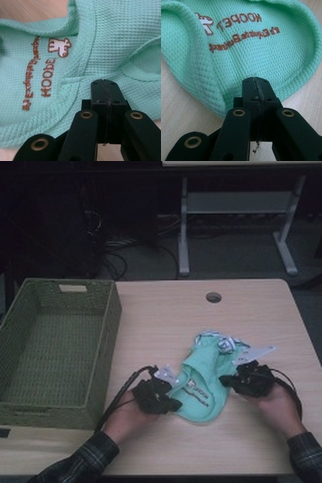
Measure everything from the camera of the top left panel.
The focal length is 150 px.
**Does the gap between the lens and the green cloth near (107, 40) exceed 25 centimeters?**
No

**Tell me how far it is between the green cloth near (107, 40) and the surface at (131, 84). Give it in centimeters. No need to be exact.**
4 centimeters

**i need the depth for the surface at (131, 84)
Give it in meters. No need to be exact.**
0.11 meters

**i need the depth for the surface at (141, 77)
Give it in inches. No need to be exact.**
4 inches

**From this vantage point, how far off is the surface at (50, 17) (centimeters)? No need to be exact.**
18 centimeters

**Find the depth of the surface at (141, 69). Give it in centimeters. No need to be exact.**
12 centimeters

